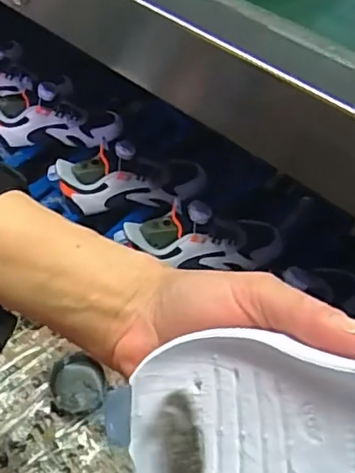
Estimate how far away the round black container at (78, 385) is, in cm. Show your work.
Endpoints: (78, 352), (78, 418)
True span ~ 6.8 cm
Span in the image = 418 - 352 = 66 px
Focal length ~ 560 px
Distance from the camera = focal length * true span / span in the image = 560 * 6.8 / 66 = 57.7 cm
